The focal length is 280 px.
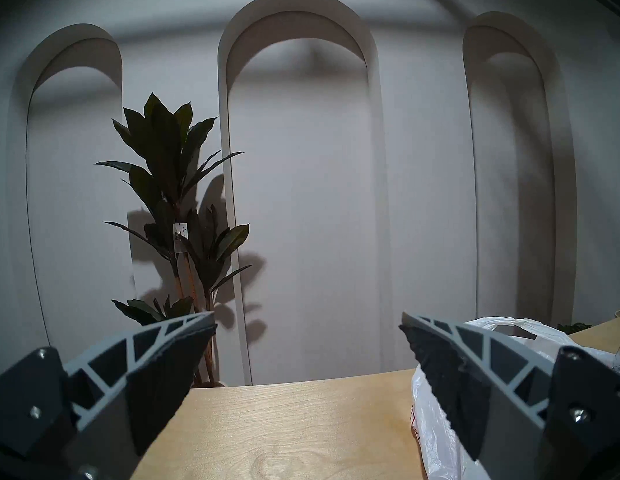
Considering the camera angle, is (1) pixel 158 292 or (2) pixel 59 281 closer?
(1) pixel 158 292

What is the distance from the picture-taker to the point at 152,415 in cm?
7.7

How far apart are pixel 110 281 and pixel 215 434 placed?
59.33 inches

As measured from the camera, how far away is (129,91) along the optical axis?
1248 millimetres

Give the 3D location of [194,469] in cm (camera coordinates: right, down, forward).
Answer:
(-14.6, 28.8, 30.9)

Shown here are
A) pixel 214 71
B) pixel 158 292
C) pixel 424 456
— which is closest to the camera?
pixel 424 456

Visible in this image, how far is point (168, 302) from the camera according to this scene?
4.108ft

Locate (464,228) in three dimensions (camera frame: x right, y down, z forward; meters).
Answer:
(0.827, -0.061, 1.454)

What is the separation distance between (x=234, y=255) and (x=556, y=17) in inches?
105.27

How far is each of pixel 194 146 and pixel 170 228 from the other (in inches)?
13.66

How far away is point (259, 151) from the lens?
152.3 cm

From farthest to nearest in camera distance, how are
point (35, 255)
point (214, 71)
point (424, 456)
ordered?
point (35, 255) → point (214, 71) → point (424, 456)

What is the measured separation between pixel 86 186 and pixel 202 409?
5.209ft

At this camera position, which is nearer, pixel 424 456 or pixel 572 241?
pixel 424 456

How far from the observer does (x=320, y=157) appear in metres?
1.547

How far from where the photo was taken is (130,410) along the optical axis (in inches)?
2.66

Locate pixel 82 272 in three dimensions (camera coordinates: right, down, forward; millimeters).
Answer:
(-1318, 189, 1487)

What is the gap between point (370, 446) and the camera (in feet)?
1.112

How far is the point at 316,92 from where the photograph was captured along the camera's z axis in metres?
1.512

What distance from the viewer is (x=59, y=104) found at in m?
1.383

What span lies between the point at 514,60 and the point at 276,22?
1.573 m

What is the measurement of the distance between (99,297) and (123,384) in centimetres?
187.8

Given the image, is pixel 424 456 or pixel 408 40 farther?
pixel 408 40
